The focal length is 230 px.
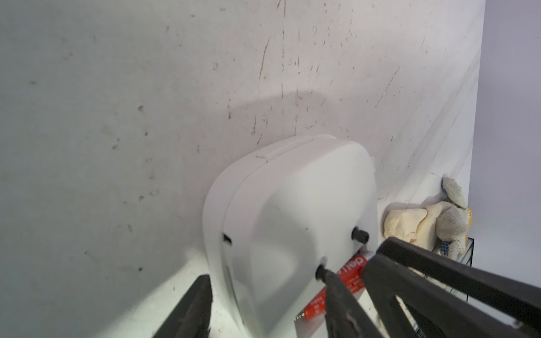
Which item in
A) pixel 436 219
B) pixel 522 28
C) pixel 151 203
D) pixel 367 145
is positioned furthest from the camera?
pixel 522 28

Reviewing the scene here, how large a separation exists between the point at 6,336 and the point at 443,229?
384 millimetres

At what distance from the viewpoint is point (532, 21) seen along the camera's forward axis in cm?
39.9

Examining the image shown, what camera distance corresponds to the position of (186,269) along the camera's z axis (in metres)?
0.110

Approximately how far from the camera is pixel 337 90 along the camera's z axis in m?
0.161

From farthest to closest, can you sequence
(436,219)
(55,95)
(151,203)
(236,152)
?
(436,219)
(236,152)
(151,203)
(55,95)

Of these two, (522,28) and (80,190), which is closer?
(80,190)

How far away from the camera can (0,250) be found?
0.234ft

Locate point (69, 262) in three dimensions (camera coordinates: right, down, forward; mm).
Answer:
(-69, 30, 82)

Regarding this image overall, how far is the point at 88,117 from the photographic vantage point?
7.9 centimetres

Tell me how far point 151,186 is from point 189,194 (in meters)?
0.016

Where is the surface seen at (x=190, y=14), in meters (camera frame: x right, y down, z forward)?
(-0.033, -0.060, 0.093)

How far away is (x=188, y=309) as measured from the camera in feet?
0.245

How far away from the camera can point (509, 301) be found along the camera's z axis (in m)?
0.099

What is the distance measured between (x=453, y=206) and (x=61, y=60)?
415 millimetres

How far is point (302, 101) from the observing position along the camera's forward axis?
141 mm

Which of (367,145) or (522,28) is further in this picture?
(522,28)

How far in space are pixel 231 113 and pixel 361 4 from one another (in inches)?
5.25

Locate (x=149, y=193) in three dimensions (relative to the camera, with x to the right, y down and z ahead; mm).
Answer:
(-49, 9, 95)

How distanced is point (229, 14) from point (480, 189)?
63.3 centimetres

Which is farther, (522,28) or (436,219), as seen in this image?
(522,28)

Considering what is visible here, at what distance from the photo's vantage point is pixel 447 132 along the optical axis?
33.8cm

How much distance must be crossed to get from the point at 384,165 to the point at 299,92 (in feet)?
0.420
